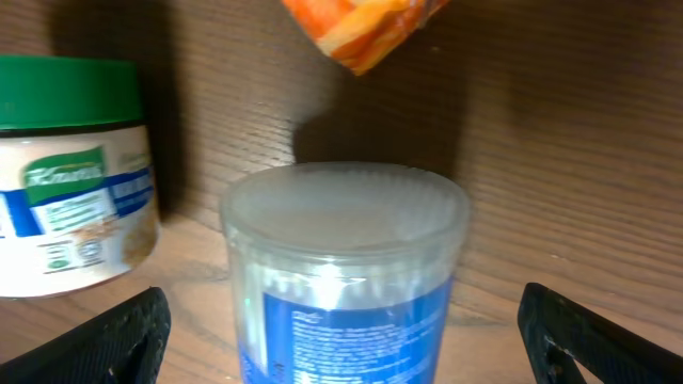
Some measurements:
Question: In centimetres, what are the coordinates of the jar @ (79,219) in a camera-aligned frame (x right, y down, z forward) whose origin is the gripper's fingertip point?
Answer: (-9.2, -2.5, 2.7)

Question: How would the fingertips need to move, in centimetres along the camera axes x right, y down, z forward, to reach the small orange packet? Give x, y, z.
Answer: (0.5, -7.8, -0.4)

